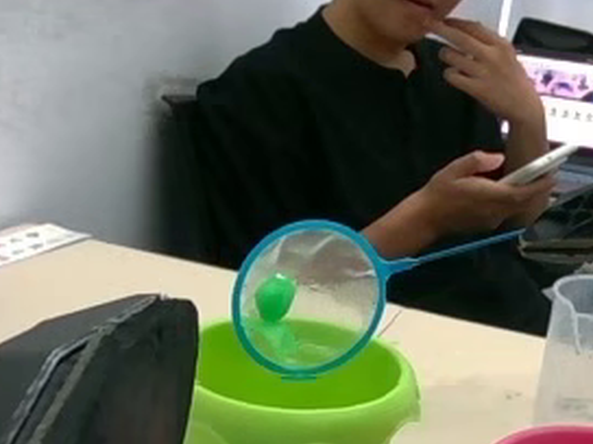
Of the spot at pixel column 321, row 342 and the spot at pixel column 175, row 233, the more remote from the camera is the spot at pixel column 175, row 233.
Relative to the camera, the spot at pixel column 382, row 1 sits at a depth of 36.6 in.
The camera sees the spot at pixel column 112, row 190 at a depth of 36.9 in.
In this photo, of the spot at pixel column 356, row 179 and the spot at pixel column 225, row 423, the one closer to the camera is the spot at pixel column 225, row 423.
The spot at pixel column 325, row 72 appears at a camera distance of 37.9 in.
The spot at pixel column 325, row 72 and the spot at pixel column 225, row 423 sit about 27.2 in from each other.
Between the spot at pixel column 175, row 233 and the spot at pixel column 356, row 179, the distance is 8.9 in.
